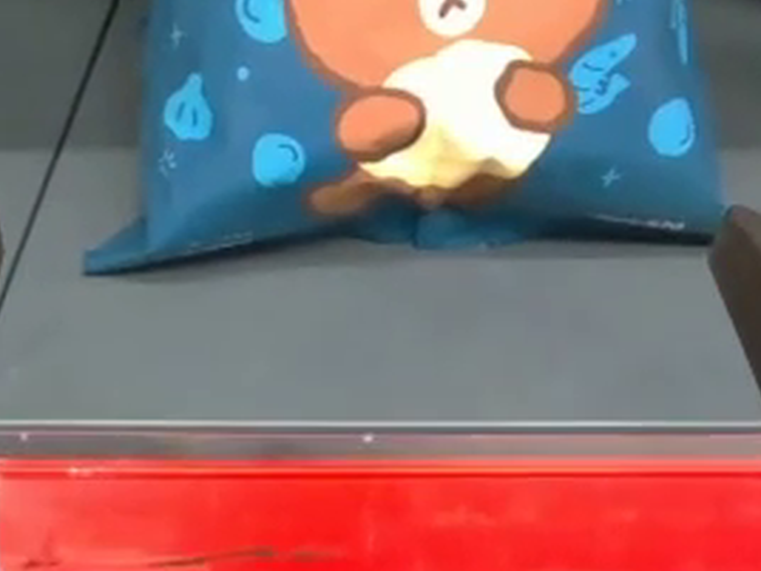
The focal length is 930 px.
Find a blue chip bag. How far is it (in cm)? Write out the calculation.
Position in the image: (424, 80)
Edges: (151, 11), (685, 11)
Apparent size = 685 - 151 = 534 px
Real size ≈ 15.0 cm
Distance from the camera = focal length · real size / apparent size = 930 · 15.0 / 534 = 26.1 cm
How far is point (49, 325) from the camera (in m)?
0.271
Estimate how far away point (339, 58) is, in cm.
24.3
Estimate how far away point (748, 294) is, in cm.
11.7
